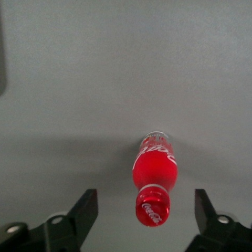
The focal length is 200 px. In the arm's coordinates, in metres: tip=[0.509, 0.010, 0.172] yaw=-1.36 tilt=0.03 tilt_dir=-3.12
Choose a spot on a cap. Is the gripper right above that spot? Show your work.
Cap: pixel (152, 208)
Going straight down, the gripper lands at: (147, 170)
Offset right in the picture ≈ 0.007 m
Offset up in the picture ≈ -0.016 m
Picture right, in the arm's axes = (cos(yaw), sin(yaw)) = (cos(-1.36), sin(-1.36)) = (0.209, -0.978)
Picture up, in the arm's axes = (-sin(yaw), cos(yaw)) = (0.978, 0.209)
Move = offset right · picture right + offset up · picture up = 0.007 · (0.209, -0.978) + (-0.016) · (0.978, 0.209) = (-0.014, -0.010) m
Target = tip + move = (0.509, 0.010) + (-0.014, -0.010) = (0.495, 0.000) m
Distance to move = √((-0.014)² + (-0.010)²) = 0.017 m
Lined up (within 0.02 m)? 0.017 < 0.02, so yes
